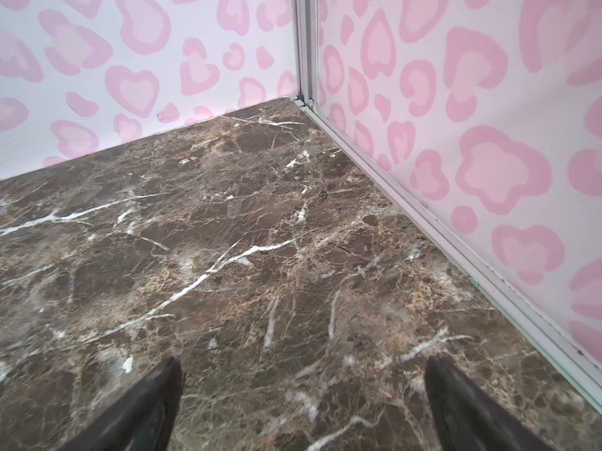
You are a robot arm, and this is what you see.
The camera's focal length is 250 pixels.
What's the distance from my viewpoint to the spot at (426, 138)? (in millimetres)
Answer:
Close to 319 mm.
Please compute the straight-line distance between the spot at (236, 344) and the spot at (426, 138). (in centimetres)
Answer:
Just about 30.8 cm.
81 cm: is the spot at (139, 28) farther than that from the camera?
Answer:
No.
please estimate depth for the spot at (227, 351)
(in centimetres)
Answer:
About 20.7 cm.
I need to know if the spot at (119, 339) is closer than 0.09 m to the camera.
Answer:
No.
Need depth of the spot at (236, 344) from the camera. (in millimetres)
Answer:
The camera is 210 mm from the spot at (236, 344).
